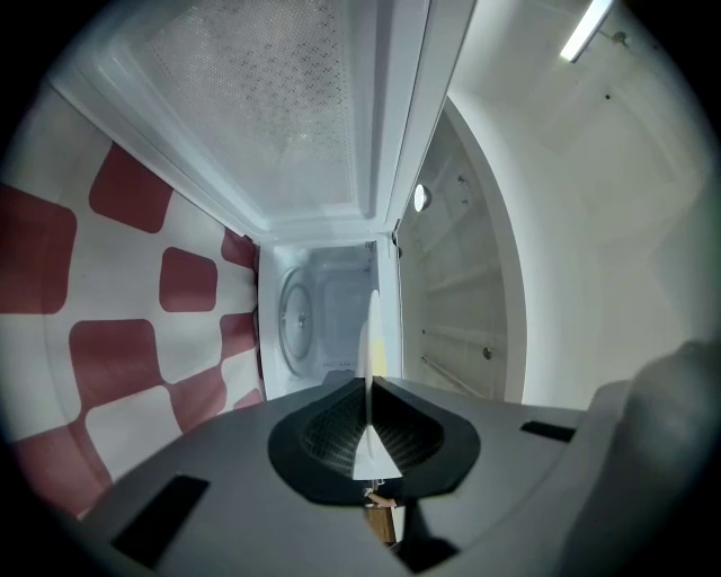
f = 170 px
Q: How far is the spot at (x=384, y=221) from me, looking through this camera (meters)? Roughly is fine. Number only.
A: 0.22
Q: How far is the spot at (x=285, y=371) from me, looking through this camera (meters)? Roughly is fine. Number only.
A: 0.29
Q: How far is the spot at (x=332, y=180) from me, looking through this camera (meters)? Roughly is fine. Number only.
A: 0.16
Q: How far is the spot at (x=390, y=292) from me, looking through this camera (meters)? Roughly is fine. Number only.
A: 0.26
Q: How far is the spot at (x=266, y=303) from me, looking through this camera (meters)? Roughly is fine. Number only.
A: 0.26
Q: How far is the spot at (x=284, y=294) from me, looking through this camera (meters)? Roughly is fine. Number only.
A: 0.30
